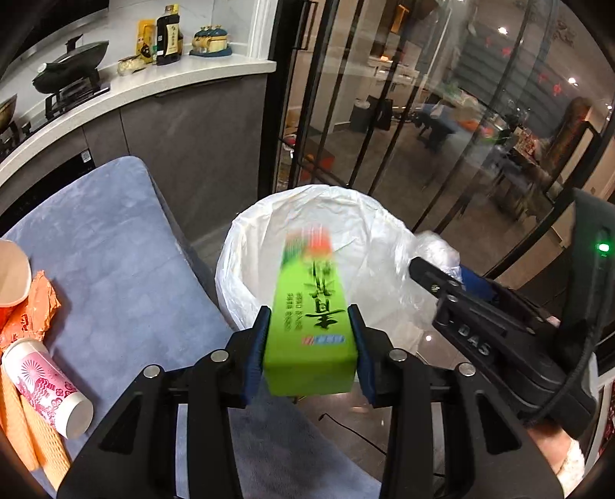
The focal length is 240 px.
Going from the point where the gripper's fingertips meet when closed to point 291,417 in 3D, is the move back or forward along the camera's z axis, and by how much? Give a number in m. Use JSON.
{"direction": "forward", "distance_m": 0.029}

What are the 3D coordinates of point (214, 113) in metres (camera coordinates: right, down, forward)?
(-0.307, -0.443, 0.640)

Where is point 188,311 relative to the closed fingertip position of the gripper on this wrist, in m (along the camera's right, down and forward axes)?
(-0.110, 0.023, 0.062)

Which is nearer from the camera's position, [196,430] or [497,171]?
[196,430]

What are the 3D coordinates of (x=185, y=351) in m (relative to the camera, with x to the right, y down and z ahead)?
(-0.106, 0.089, 0.170)

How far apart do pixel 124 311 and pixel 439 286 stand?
26.9 centimetres

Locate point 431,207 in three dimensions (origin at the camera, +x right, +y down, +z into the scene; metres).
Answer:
(0.320, -0.109, 0.552)

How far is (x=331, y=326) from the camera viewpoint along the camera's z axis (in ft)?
0.34

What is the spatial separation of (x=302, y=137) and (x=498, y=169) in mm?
626

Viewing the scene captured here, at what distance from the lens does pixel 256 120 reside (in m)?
0.78

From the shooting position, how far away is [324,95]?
631 millimetres

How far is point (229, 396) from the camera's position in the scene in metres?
0.06

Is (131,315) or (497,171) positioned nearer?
(131,315)

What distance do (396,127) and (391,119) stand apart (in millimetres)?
23

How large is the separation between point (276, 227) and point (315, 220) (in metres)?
0.07

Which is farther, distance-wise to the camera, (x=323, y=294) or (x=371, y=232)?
(x=371, y=232)

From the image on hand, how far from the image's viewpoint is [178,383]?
6.5 cm

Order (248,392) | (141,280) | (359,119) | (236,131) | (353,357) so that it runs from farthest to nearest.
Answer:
(236,131) > (359,119) > (141,280) > (353,357) > (248,392)

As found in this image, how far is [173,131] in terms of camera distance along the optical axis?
1.894 feet

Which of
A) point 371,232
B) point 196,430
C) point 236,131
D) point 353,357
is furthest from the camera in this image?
point 236,131

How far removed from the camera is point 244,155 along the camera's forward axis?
0.88 m

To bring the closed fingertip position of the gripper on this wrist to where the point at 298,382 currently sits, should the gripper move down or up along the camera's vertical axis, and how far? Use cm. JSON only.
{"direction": "down", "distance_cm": 2.4}

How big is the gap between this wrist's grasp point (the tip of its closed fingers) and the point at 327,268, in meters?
0.03

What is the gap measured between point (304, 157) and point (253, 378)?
2.810 ft

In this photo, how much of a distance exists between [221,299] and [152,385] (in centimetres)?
16.6

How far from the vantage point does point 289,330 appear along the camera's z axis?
10.1 centimetres

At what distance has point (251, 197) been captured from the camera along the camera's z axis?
3.629ft
